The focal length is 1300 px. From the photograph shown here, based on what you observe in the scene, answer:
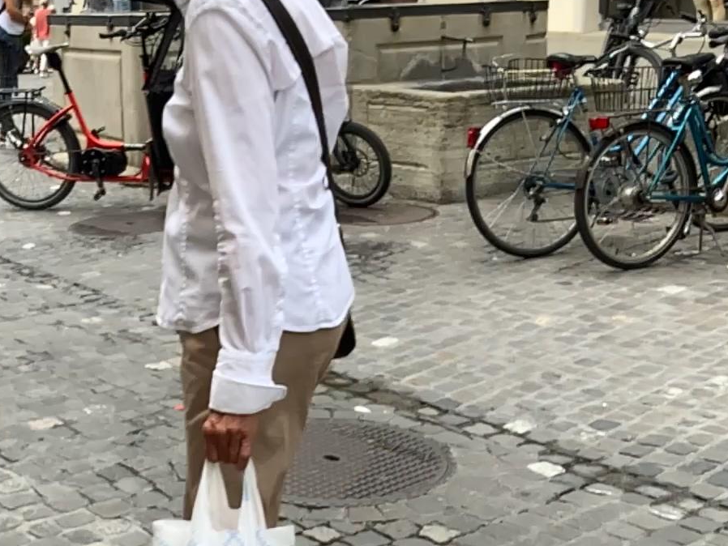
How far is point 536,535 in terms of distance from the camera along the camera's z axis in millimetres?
3322

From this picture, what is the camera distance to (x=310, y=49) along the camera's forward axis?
1.84 meters

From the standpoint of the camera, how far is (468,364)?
4711mm

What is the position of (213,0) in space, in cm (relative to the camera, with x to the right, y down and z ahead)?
(-20, -36, 175)

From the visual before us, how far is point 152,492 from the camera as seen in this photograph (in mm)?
3545

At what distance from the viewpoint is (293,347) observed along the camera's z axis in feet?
6.15

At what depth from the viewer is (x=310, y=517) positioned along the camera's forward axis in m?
3.37

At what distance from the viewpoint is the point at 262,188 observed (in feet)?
5.79

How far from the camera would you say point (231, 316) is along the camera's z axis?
1.78 m

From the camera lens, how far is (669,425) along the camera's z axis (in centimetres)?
412

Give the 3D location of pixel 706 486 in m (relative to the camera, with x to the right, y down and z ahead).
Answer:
(0.94, 0.59, 3.67)
